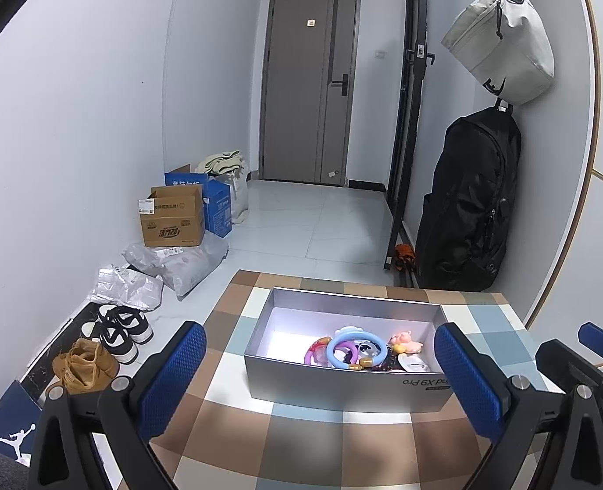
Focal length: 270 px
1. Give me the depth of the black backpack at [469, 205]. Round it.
46 centimetres
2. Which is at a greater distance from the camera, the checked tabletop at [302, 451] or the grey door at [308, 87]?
the grey door
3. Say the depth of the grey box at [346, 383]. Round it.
19 centimetres
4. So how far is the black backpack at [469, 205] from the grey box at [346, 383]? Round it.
45 centimetres
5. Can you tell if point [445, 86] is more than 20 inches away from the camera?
yep
